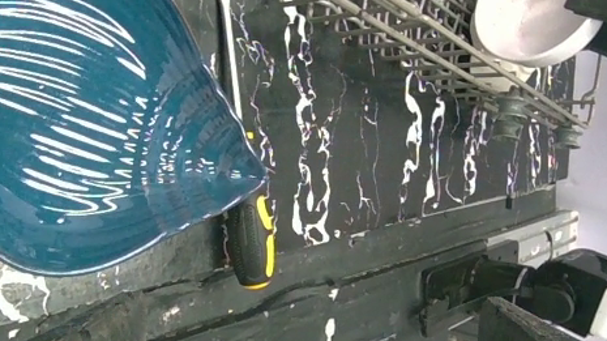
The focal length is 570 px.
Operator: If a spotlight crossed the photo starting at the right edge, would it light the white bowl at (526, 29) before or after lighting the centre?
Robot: before
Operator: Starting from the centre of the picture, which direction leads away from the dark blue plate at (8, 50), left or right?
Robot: right
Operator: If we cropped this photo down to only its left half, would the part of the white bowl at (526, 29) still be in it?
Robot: no
